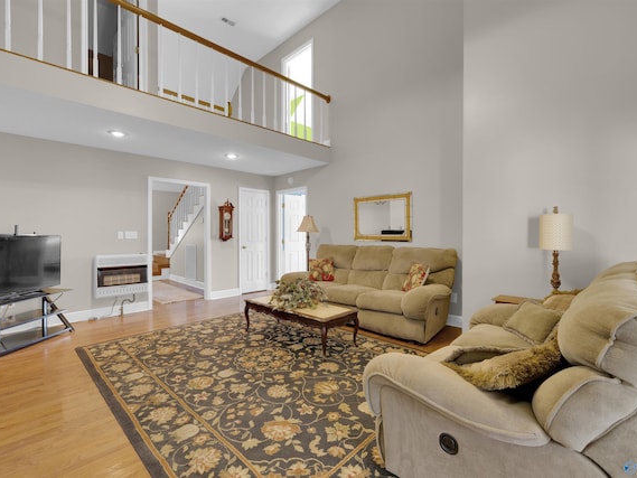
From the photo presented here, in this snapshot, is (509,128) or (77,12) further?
(77,12)

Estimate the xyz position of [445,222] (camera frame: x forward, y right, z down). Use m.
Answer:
(4.24, 1.71, -0.23)

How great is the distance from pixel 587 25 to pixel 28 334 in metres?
6.61

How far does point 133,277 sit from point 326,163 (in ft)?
12.1

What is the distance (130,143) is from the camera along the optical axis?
4.23m

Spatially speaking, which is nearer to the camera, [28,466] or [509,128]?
[28,466]

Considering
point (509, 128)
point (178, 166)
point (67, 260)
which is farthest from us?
point (178, 166)

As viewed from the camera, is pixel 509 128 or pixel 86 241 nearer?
pixel 509 128

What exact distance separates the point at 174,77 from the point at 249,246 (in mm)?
4674

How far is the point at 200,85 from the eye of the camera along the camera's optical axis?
779cm

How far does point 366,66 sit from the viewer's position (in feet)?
16.7

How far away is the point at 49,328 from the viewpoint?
12.7ft

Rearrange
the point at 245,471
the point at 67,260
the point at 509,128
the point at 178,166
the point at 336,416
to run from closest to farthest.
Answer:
the point at 245,471
the point at 336,416
the point at 509,128
the point at 67,260
the point at 178,166

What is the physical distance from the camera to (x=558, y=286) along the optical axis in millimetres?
2770

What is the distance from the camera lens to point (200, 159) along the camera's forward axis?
514 centimetres

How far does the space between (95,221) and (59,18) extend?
2650 mm

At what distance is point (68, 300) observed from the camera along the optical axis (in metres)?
4.18

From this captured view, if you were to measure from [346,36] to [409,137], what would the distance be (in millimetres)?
2355

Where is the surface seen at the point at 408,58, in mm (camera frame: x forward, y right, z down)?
(4577, 1314, -2658)

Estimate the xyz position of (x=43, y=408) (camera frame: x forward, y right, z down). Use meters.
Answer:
(2.12, -1.94, 1.19)

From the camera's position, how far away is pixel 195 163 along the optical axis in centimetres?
545

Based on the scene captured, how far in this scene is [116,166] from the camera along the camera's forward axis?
15.1ft

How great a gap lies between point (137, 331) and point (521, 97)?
16.5ft
